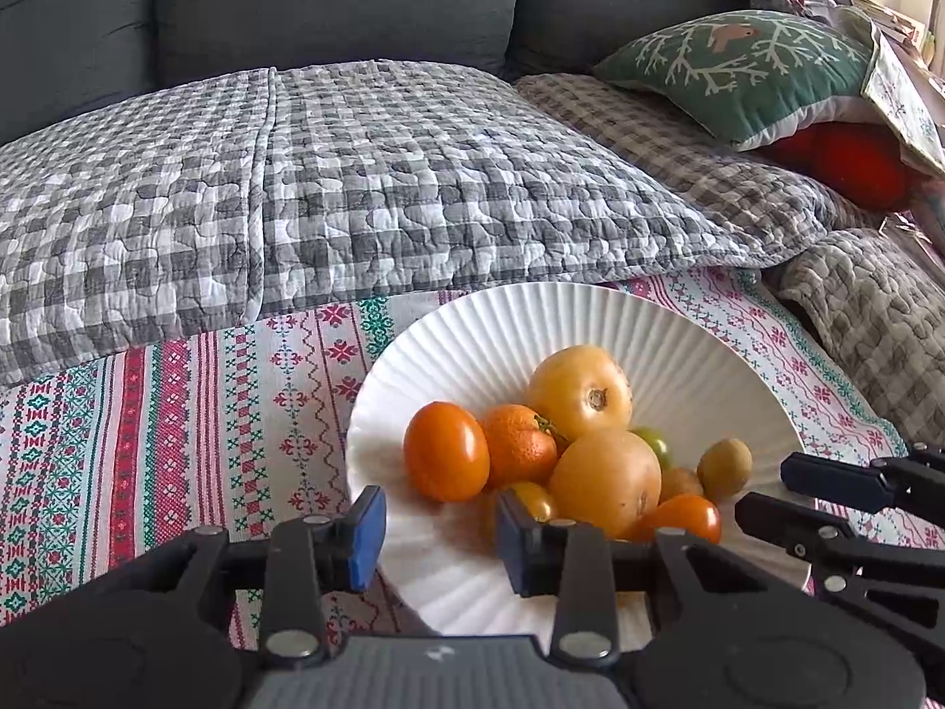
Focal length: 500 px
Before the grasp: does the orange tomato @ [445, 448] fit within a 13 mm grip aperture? No
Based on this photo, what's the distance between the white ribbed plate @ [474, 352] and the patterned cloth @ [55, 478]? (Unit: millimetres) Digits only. 233
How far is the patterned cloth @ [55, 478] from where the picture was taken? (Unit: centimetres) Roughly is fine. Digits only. 20
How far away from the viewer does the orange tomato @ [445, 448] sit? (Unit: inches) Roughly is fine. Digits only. 7
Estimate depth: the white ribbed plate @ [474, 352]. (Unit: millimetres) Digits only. 244
